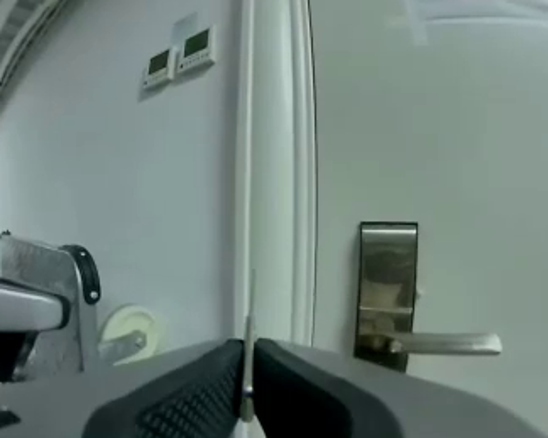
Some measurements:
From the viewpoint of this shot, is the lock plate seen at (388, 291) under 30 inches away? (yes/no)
Yes.
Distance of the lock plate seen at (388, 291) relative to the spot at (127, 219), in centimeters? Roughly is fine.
About 53 centimeters.
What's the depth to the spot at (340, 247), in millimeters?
About 337 millimeters.
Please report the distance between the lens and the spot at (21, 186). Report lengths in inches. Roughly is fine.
About 39 inches.
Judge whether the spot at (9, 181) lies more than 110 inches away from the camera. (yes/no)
No.
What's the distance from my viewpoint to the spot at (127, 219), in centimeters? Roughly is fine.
About 52 centimeters.
